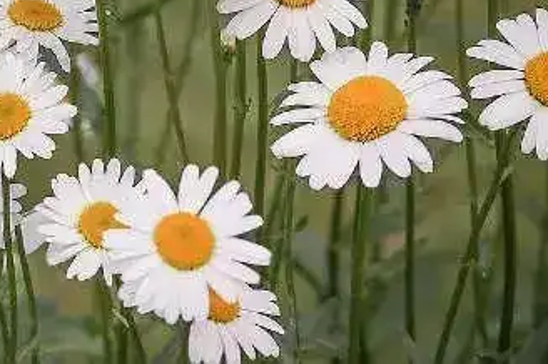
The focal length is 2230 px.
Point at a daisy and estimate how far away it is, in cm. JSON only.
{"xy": [366, 116], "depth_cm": 49.5}
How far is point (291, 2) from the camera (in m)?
0.500
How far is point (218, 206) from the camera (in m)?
0.489
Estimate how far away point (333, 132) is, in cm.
49.9
